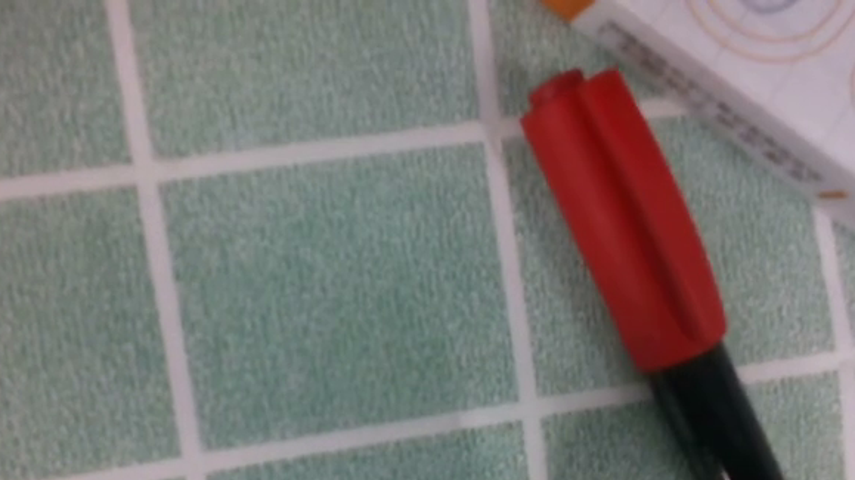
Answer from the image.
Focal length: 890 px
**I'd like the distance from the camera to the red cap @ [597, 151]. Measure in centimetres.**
I'd say 11.1 centimetres.

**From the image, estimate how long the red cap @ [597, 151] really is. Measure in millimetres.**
About 39 millimetres.

